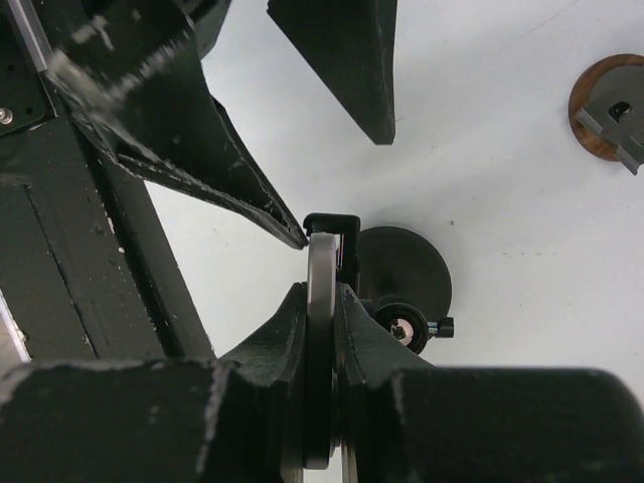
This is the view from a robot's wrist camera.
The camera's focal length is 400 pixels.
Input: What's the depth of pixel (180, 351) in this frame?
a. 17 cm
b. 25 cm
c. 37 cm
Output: c.
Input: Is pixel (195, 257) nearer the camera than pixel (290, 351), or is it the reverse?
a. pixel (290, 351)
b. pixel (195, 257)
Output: a.
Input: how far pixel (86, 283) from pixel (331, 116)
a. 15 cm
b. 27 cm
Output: b.
